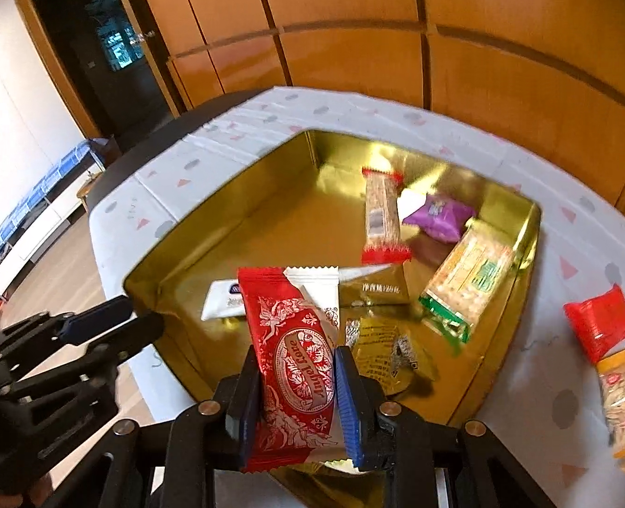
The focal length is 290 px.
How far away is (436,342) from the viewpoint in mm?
190

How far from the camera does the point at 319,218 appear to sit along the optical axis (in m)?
0.29

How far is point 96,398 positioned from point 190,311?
0.547ft

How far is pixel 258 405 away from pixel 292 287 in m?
0.06

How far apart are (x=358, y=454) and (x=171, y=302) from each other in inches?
9.57

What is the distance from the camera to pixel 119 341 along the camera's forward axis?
12.2cm

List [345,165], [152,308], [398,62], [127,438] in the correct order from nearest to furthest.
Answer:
[127,438] → [152,308] → [345,165] → [398,62]

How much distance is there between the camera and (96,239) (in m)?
0.40

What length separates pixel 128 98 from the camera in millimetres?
2563

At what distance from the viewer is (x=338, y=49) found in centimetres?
48.1

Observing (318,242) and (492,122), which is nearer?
(318,242)

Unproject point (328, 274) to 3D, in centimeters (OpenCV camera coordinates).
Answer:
(0.8, 1.0, 13.9)

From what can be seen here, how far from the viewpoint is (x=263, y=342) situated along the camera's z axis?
4.26 inches

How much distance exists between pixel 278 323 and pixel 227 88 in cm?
100.4

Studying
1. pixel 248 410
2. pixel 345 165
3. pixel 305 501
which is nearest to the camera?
pixel 248 410

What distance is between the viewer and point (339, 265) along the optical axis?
0.25 meters

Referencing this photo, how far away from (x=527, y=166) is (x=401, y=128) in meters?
0.20

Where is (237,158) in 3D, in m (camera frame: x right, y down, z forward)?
(-0.115, -0.151, 0.423)

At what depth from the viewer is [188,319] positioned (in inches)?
9.43

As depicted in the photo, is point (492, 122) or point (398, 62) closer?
point (492, 122)

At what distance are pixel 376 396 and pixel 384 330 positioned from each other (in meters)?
0.10

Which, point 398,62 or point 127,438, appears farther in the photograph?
point 398,62

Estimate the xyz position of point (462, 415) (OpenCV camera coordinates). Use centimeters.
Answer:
(8.6, 8.8, 12.6)
